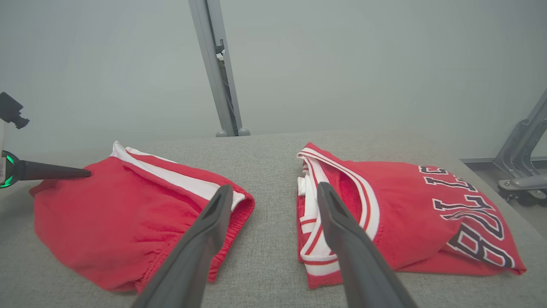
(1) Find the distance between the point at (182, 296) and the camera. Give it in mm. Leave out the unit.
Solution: 56
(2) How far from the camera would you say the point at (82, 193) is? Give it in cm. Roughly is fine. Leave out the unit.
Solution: 26
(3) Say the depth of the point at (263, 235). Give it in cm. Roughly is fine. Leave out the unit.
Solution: 22
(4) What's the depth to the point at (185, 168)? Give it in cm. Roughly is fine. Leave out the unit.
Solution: 29
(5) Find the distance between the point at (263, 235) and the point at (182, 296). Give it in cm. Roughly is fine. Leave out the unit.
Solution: 17
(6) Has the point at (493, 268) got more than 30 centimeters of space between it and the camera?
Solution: No.
